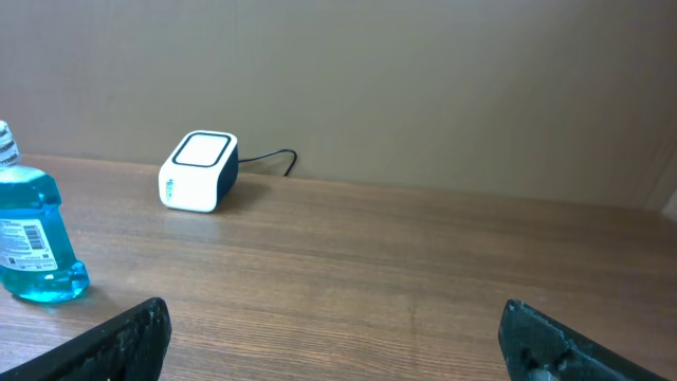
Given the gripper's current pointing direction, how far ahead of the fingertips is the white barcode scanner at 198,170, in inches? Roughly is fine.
15 in
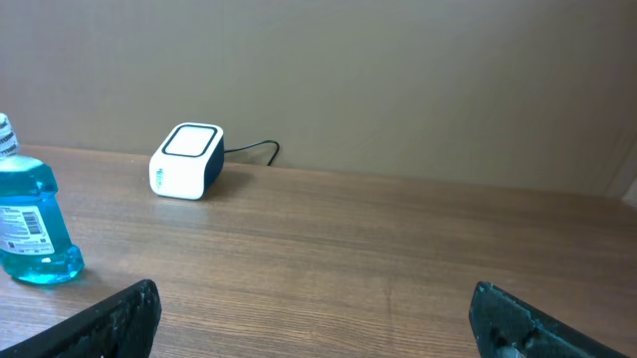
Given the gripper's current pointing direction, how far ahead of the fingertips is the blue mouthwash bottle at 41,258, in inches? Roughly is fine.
7 in
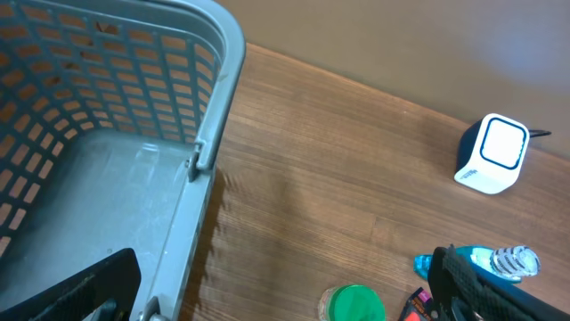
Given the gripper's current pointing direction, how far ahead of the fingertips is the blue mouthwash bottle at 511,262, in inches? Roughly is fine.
7 in
